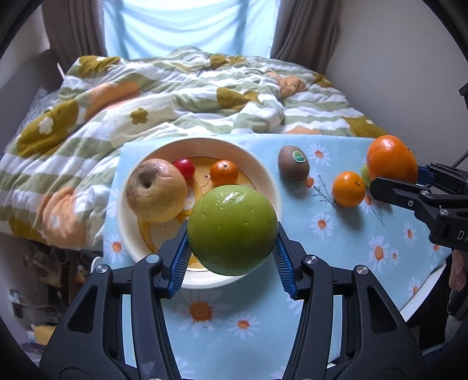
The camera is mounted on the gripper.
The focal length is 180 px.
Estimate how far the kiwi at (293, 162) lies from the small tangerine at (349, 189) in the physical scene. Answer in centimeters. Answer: 9.6 centimeters.
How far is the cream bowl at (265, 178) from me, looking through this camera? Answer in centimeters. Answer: 23.5 centimeters.
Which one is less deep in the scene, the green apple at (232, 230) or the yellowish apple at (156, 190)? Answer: The green apple.
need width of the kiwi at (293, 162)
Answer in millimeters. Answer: 48 millimeters.
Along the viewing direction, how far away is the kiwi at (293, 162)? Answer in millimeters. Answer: 251 millimeters.
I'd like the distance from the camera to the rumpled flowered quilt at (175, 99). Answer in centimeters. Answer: 60.2 centimeters.
